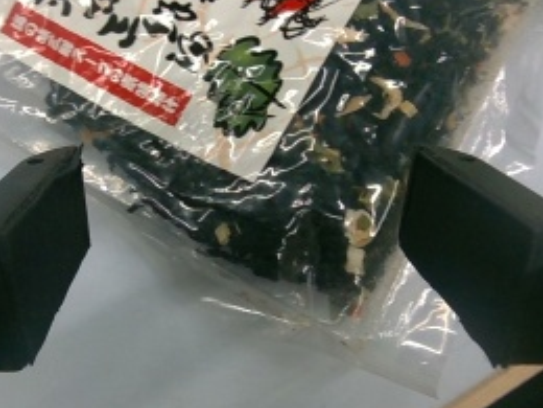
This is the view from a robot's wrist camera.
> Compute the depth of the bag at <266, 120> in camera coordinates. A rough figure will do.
15 centimetres
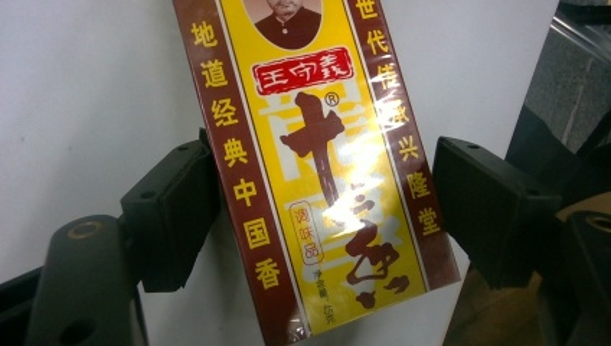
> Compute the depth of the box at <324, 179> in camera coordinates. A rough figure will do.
9 centimetres
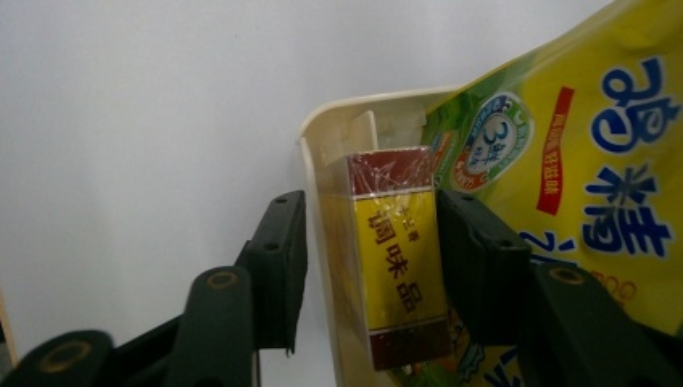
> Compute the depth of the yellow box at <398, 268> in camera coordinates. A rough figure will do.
9 centimetres
